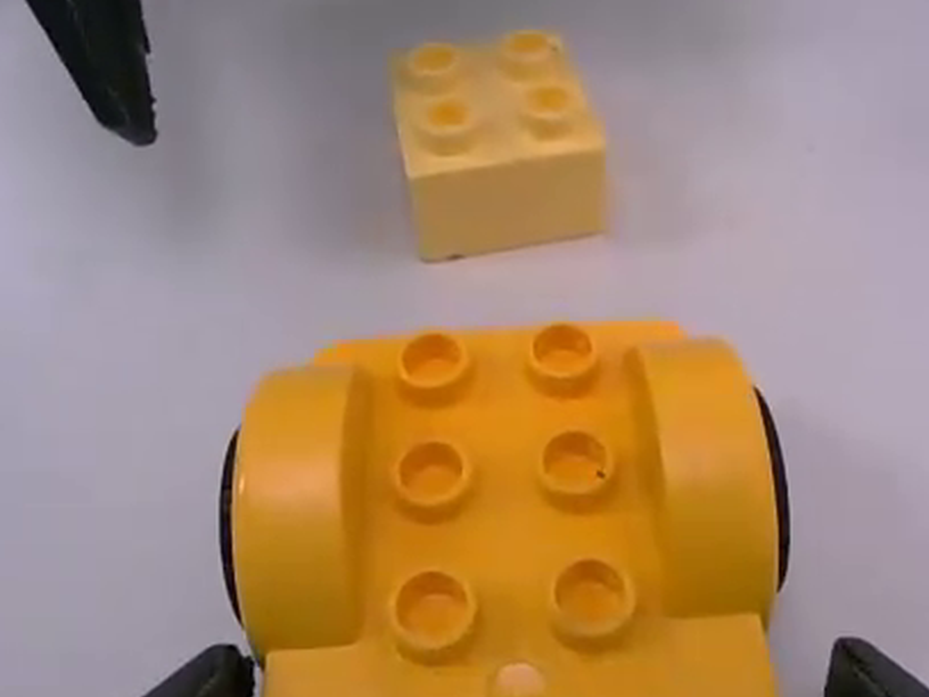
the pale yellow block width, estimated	32 millimetres
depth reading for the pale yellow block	147 millimetres
